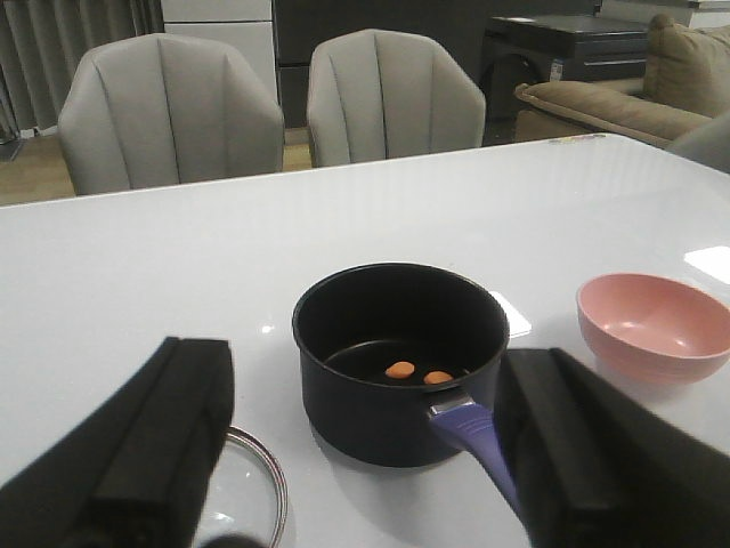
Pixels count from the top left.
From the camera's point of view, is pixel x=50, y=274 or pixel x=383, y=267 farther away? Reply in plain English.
The more distant is pixel x=50, y=274.
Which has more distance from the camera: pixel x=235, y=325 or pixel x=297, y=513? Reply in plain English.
Pixel x=235, y=325 is farther.
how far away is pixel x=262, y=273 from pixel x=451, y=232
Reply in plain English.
Close to 0.267 m.
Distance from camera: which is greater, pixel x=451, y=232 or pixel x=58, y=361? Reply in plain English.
Probably pixel x=451, y=232.
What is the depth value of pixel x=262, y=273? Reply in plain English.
I'd say 0.669 m.
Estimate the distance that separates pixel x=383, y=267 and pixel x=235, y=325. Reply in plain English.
Looks like 0.177 m.
